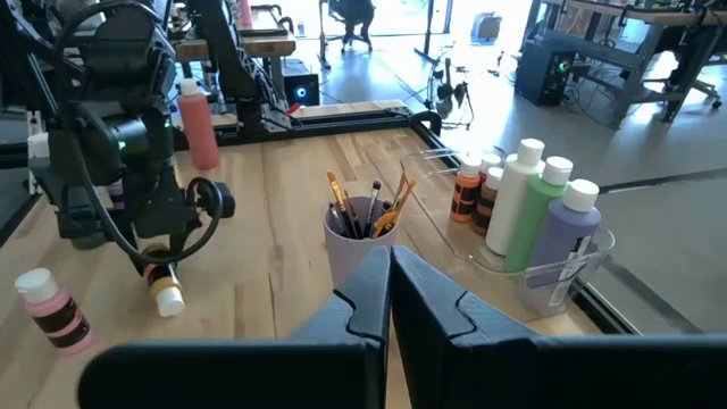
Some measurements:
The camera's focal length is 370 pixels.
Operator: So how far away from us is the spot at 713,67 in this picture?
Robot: 148.2 inches
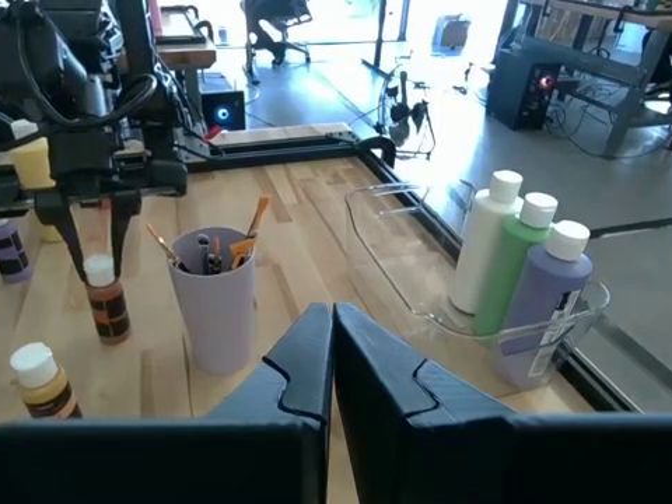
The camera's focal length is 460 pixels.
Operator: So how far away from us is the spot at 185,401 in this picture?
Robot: 16.1 inches
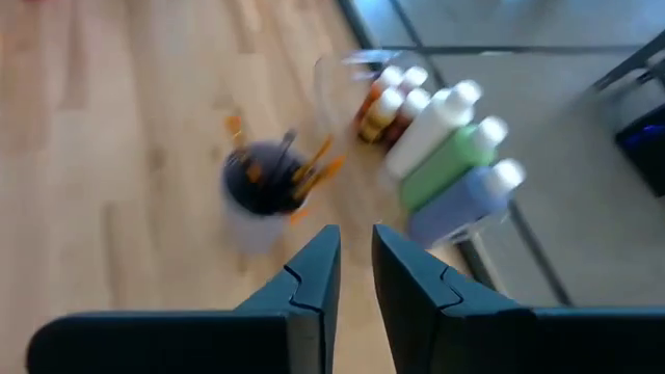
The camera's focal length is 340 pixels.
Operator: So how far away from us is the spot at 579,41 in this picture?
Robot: 102.3 inches
